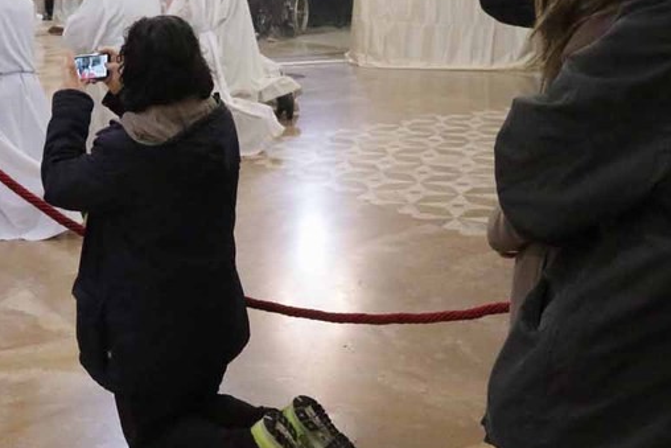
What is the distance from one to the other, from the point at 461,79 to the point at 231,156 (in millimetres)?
9231

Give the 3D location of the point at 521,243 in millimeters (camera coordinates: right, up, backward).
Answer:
(375, -42, -2429)

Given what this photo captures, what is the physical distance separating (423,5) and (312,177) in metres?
5.69

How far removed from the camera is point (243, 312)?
3.56 metres

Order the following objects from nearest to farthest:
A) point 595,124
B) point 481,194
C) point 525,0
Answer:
point 595,124 < point 525,0 < point 481,194

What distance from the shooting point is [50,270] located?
19.1 feet

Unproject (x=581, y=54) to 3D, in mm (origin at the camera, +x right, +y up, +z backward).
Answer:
(331, 231, -1634)

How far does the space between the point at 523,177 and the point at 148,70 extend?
1697 mm

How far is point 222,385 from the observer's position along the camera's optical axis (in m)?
4.38

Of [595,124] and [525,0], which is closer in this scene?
[595,124]

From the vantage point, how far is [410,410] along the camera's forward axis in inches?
165

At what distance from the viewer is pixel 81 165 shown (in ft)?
10.6

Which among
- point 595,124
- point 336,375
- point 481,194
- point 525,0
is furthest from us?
point 481,194

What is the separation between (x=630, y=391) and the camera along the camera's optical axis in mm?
1661

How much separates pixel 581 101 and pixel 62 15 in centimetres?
1496

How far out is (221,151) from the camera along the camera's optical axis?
329 centimetres

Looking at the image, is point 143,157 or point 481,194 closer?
point 143,157

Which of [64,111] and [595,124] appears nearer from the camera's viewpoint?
[595,124]

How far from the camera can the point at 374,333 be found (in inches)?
196

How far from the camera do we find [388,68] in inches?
518

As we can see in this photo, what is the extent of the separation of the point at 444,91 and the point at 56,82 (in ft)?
12.9

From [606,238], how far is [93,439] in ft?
8.42

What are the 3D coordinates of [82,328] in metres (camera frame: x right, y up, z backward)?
(-0.77, -0.32, -3.39)
